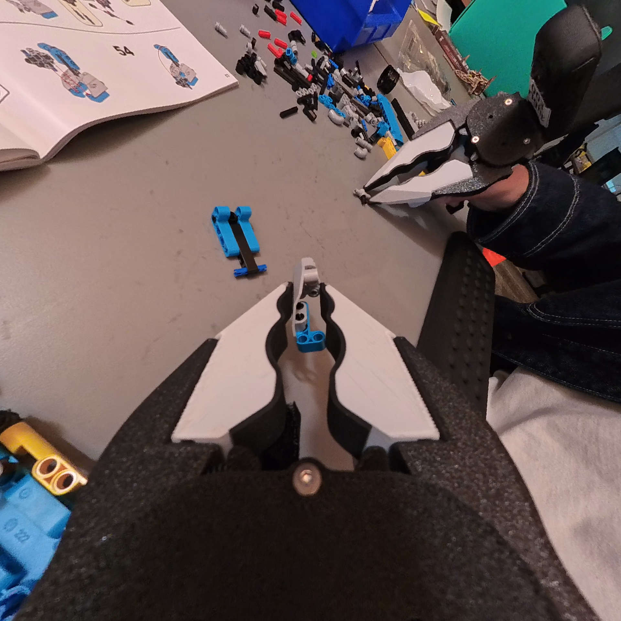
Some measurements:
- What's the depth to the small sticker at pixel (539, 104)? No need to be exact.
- 23 cm
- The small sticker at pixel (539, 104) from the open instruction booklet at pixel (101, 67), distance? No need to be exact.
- 34 cm
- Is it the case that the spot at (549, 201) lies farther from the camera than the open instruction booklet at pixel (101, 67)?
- yes
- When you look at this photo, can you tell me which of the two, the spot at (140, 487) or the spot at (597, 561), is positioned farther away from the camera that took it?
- the spot at (597, 561)
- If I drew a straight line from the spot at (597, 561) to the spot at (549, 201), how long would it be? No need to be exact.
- 33 cm
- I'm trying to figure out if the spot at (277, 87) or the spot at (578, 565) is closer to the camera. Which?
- the spot at (578, 565)
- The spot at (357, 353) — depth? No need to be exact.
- 9 cm
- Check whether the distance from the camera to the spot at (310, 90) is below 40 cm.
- yes
